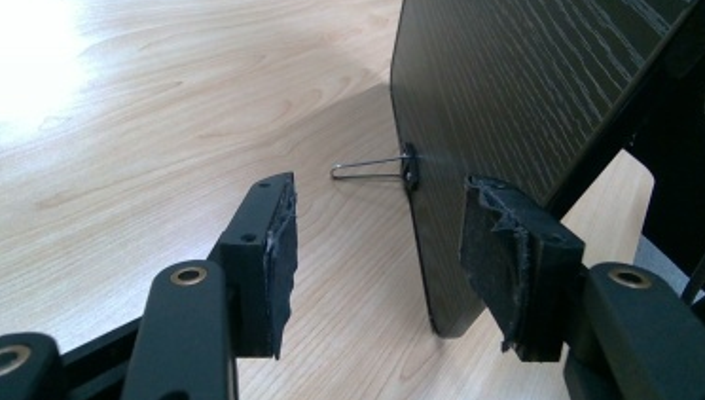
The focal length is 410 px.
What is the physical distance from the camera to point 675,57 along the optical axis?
0.400 feet

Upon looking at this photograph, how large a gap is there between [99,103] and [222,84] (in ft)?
0.33

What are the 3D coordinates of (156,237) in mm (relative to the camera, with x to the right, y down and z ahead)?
(-123, 24, 253)

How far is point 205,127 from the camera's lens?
32.1 cm

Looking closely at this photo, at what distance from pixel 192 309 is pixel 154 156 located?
10.14 inches

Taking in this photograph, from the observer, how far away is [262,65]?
39.5 centimetres

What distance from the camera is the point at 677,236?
1.33 metres

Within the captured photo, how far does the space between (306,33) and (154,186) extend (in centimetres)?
26.9

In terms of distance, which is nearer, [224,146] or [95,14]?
[224,146]

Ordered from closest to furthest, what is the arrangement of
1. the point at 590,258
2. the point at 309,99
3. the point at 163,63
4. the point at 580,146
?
the point at 580,146, the point at 163,63, the point at 309,99, the point at 590,258

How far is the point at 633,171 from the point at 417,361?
1.568ft

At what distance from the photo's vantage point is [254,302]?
0.256ft

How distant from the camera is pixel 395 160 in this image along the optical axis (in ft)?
1.24

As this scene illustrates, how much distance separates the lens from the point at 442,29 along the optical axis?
29.7 centimetres

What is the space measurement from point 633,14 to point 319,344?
223mm

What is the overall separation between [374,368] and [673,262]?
1506mm

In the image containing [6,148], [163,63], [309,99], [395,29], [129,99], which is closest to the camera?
[6,148]

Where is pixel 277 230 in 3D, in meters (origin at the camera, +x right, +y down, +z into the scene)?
(-0.016, 0.006, 0.086)

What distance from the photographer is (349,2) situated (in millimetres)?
546

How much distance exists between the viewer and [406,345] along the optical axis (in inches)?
11.07

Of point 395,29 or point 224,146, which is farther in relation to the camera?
point 395,29

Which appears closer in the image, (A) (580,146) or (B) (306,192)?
(A) (580,146)

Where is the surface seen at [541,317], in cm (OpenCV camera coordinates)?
(3.7, 2.3, 8.1)
